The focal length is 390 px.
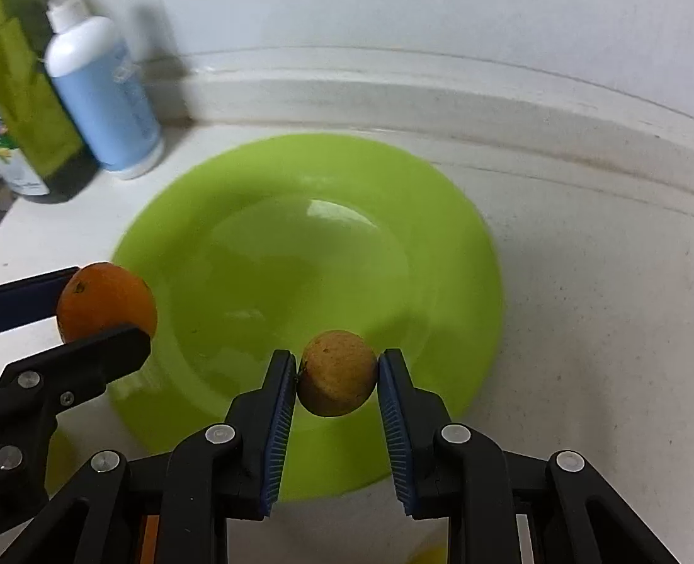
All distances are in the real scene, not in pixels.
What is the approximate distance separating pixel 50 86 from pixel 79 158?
7.2cm

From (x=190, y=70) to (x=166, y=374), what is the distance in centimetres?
24.7

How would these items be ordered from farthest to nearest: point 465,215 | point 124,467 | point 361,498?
point 465,215, point 361,498, point 124,467

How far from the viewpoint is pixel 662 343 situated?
6.86 inches

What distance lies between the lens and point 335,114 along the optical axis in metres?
0.275

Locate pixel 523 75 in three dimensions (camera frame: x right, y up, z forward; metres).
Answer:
(0.124, 0.141, 0.222)

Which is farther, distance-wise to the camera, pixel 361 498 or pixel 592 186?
pixel 592 186

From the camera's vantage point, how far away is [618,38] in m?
0.173

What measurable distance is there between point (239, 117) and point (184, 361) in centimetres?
20.8

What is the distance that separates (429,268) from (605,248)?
0.125m

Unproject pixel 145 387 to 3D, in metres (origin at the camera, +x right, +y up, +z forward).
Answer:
(-0.099, -0.054, 0.169)

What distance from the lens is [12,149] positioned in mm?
207

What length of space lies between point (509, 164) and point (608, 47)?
0.386 ft

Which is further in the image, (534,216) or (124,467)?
(534,216)

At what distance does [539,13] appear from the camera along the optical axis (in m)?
0.181

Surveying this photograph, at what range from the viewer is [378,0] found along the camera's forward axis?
20.3 cm

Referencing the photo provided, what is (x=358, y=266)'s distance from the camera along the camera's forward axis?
21.0cm

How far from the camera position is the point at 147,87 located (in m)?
0.280

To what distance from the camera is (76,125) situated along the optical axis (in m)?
0.242

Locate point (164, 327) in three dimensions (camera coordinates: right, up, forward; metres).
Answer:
(-0.099, -0.026, 0.194)

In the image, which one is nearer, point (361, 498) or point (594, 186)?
point (361, 498)

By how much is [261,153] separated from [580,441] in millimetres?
255

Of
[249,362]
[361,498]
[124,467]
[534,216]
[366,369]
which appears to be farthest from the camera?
[534,216]
